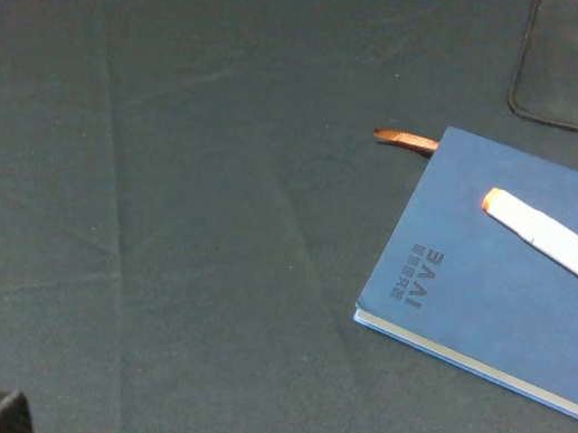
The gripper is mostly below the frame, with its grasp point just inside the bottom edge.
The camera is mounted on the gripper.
(1) Are my finger tips less than 10 cm off from the notebook?
(A) Yes (B) No
Solution: (B) No
(2) What is the lateral distance, with direction, from the gripper tips to the pen at (538, 228)?
(A) 14 cm right (B) 14 cm left
Solution: (A) 14 cm right
(3) How far in the gripper's pointing direction does the pen at (538, 228) lie beyond the fingertips?
(A) 7 cm (B) 13 cm (C) 53 cm (D) 27 cm
Solution: (D) 27 cm
